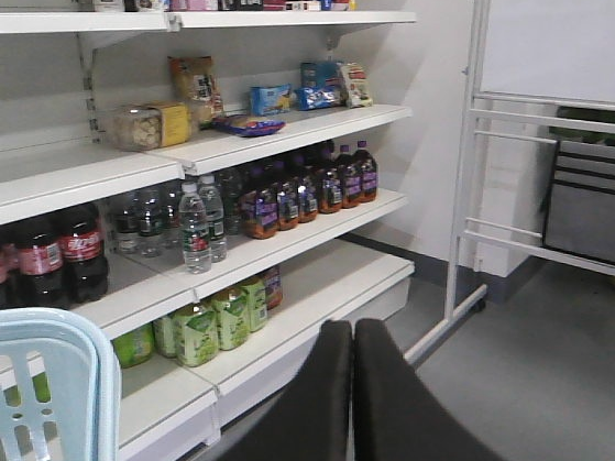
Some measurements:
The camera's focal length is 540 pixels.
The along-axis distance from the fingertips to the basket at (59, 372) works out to 17.7 centimeters.
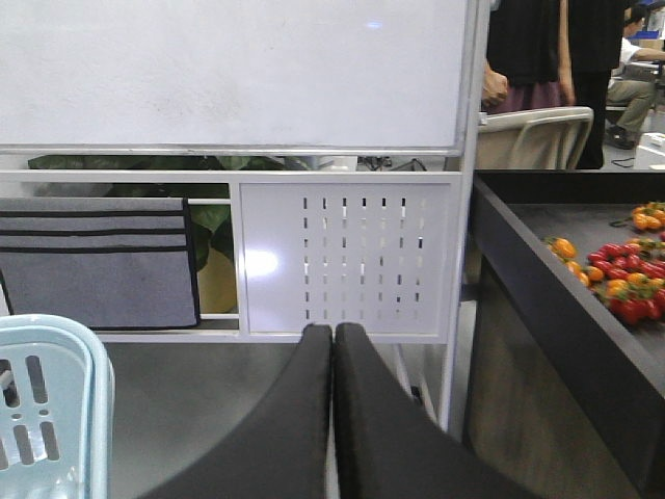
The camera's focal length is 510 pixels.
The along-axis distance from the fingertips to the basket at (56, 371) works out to 18.1 centimeters.
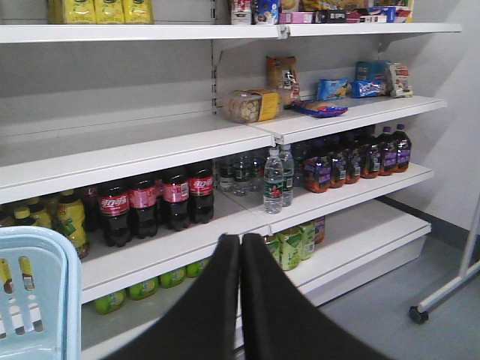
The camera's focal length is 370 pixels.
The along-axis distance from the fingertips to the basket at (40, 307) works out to 19.2 centimeters.
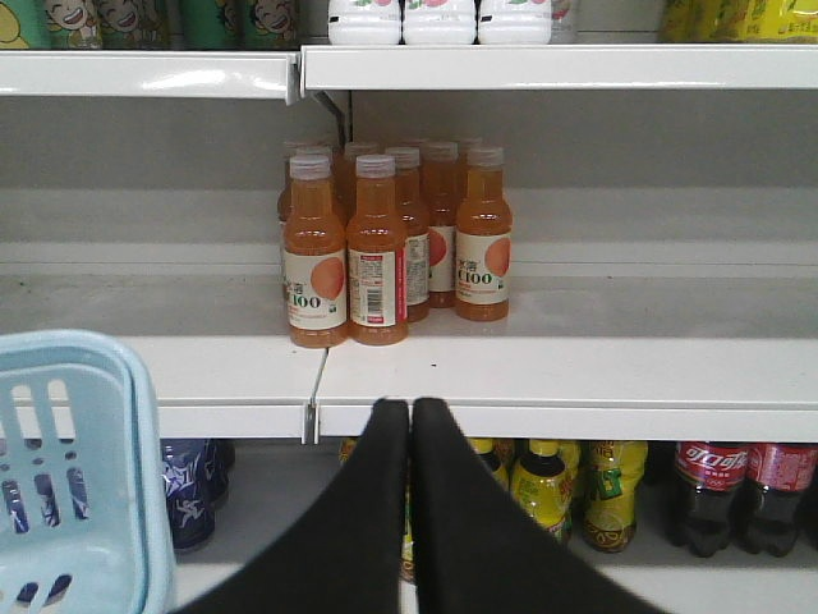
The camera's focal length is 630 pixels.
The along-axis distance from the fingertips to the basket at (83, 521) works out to 20.5 centimeters.
